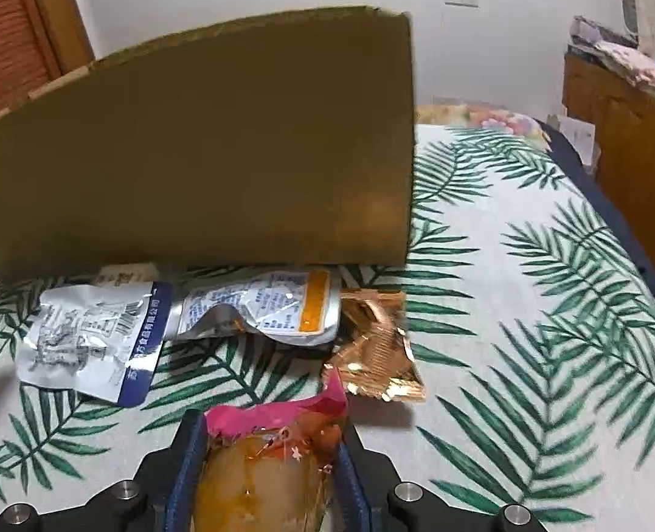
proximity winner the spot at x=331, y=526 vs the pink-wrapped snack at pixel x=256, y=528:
The pink-wrapped snack at pixel x=256, y=528.
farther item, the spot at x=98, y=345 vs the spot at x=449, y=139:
The spot at x=449, y=139.
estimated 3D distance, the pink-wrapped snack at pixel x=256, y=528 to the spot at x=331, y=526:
3.3 centimetres.
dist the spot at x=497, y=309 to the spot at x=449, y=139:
21.2 centimetres.
